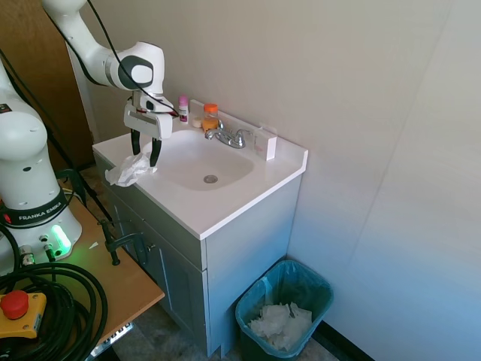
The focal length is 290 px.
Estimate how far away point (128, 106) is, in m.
0.920
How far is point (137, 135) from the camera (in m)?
0.948
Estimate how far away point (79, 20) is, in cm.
70.5
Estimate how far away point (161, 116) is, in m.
0.835
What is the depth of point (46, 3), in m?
0.597
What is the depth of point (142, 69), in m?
0.768
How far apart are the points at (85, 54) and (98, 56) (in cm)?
3.4
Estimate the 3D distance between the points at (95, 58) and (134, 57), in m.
0.109
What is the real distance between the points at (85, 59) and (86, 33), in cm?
6.1
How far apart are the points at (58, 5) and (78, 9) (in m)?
0.038
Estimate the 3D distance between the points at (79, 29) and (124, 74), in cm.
14.3
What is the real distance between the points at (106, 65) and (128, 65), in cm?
6.0
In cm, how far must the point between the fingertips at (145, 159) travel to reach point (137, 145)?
5.5
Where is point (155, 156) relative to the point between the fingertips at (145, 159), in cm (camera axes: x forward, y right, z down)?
-3.9, 4.3, -0.9
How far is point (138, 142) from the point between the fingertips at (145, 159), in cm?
6.2
